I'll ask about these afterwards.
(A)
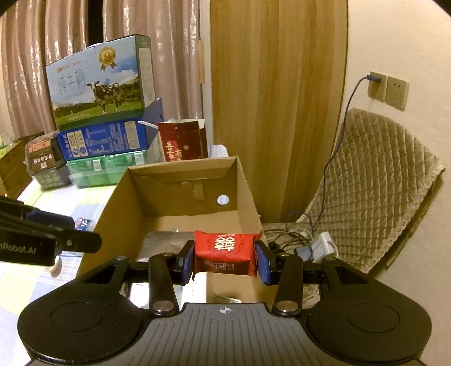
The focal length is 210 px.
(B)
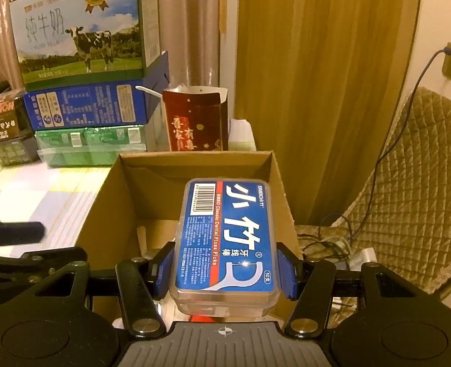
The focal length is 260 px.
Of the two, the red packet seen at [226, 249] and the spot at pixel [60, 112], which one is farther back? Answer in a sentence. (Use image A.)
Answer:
My answer is the spot at pixel [60, 112].
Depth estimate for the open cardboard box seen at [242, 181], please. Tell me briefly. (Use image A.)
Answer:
Around 0.318 m.
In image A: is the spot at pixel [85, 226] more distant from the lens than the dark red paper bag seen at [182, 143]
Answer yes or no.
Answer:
No
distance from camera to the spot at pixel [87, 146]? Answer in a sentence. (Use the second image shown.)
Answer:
It's 0.456 m away.
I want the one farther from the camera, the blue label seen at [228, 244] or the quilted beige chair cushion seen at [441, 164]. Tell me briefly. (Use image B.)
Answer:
The quilted beige chair cushion.
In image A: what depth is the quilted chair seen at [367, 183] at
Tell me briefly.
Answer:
Estimated at 0.497 m.
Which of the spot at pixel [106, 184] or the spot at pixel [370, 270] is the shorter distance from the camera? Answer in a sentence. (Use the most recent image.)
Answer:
The spot at pixel [370, 270] is in front.
